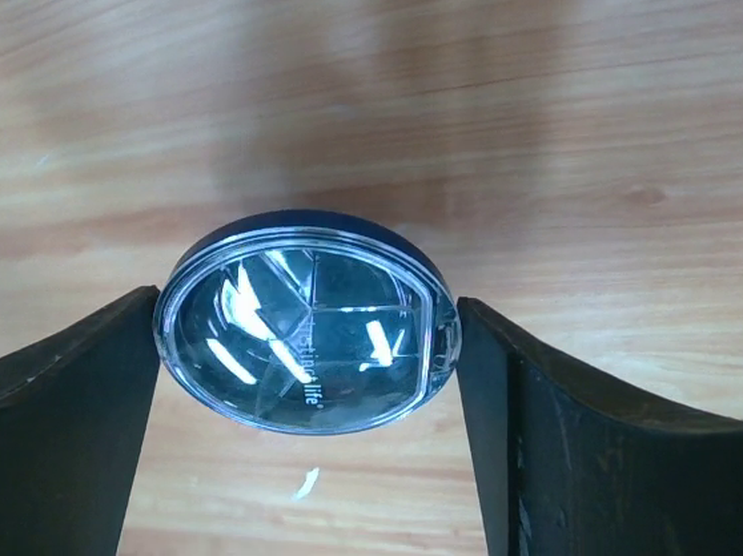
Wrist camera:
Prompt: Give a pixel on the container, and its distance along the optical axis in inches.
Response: (x=306, y=330), 5.7 in

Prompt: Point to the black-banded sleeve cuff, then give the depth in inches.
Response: I'd need a view that shows the black-banded sleeve cuff, and this one doesn't.

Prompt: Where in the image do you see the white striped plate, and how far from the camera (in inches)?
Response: I don't see the white striped plate anywhere in the frame.

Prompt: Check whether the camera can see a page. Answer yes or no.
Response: no

